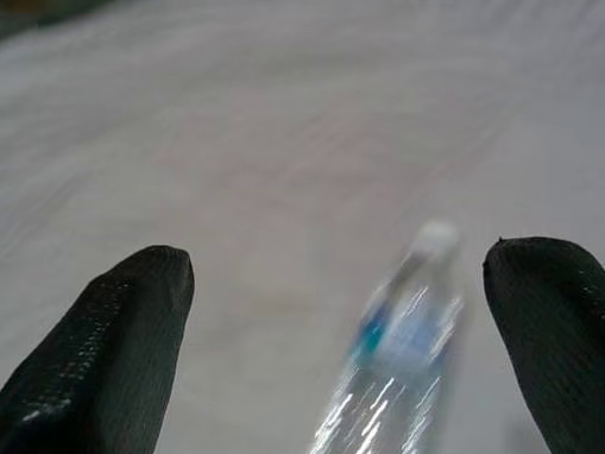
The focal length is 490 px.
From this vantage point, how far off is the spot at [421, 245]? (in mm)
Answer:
347 mm
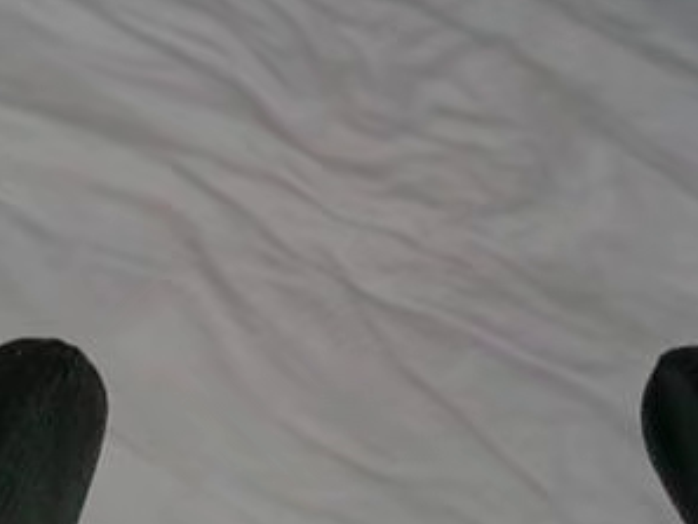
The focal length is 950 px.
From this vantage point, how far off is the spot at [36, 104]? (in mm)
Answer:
655 mm
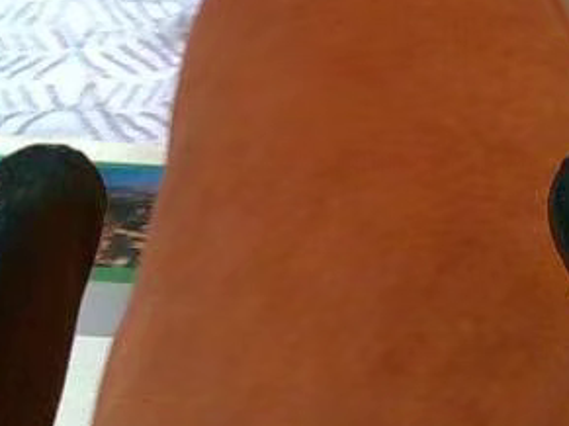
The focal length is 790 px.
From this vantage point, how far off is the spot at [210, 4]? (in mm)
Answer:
478 mm
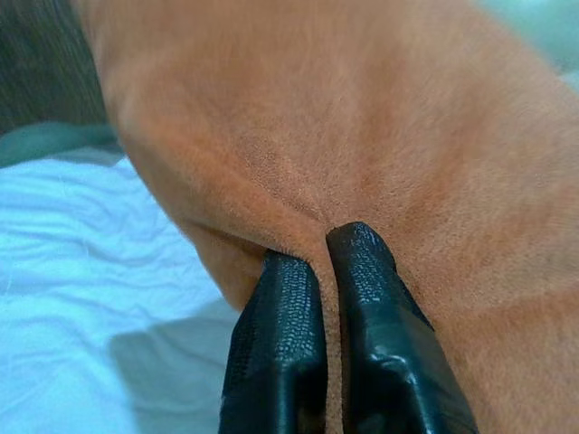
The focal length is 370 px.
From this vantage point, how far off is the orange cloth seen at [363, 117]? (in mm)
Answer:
112 mm
